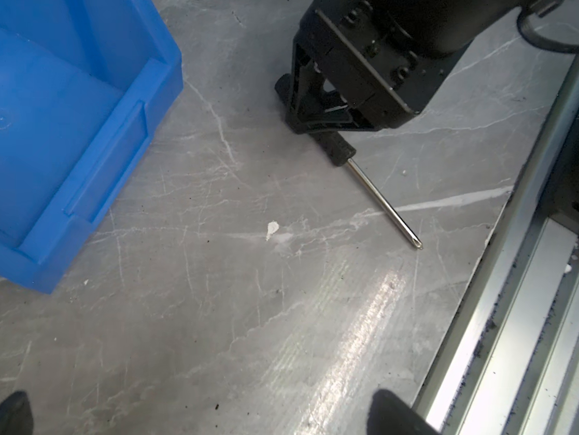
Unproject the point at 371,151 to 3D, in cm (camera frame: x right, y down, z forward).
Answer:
(5.5, -4.4, 27.0)

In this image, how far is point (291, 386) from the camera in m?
0.211

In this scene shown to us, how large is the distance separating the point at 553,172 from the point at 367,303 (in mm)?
162

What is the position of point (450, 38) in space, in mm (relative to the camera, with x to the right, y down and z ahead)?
(67, -73, 171)

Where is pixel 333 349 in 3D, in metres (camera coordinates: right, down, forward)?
(0.023, 0.074, 0.223)

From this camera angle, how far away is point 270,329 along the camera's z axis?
218 millimetres

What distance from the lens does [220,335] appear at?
21.0cm

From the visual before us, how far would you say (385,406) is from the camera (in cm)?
9.8

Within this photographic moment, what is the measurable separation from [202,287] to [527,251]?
0.704 feet

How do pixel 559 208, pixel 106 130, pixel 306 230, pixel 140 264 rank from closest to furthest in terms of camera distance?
pixel 106 130 < pixel 140 264 < pixel 306 230 < pixel 559 208

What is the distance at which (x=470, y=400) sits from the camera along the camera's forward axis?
236 mm

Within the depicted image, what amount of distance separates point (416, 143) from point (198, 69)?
0.169m

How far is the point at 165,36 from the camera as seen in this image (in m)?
0.185

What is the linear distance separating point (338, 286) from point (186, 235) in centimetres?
10.2

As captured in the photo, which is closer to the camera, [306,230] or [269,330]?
[269,330]

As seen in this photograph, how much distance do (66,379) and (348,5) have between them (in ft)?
0.784

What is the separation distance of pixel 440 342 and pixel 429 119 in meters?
0.146

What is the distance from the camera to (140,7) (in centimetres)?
16.7

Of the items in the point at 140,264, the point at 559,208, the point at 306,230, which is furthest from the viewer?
the point at 559,208

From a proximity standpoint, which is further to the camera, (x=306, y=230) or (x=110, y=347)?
(x=306, y=230)

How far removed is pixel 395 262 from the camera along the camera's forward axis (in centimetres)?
24.9

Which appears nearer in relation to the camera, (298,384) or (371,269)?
(298,384)

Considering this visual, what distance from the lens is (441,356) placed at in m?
0.239
